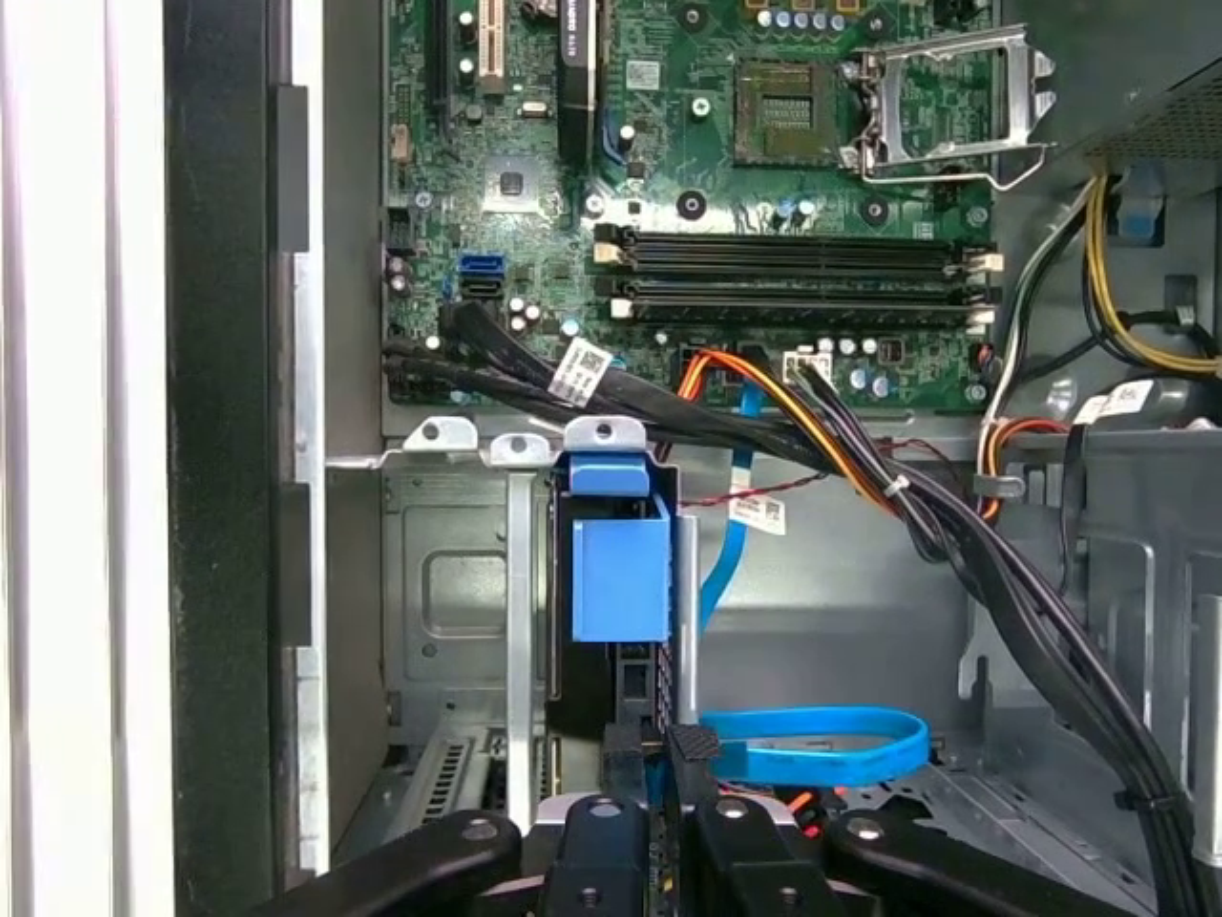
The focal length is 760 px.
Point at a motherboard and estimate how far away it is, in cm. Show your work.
Position in the image: (625, 172)
Edges: (386, 206), (990, 206)
Span in the image = 990 - 386 = 604 px
Physical span ≈ 24.3 cm
Depth = focal length * physical span / span in the image = 760 * 24.3 / 604 = 30.6 cm
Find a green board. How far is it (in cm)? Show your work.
Position in the image: (669, 67)
Edges: (385, 179), (989, 215)
Span in the image = sqrt((989 - 385)^2 + (215 - 179)^2) = 605 px
Physical span ≈ 24.3 cm
Depth = focal length * physical span / span in the image = 760 * 24.3 / 605 = 30.5 cm
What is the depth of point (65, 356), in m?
0.306
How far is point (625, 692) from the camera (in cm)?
16.6
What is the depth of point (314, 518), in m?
0.148
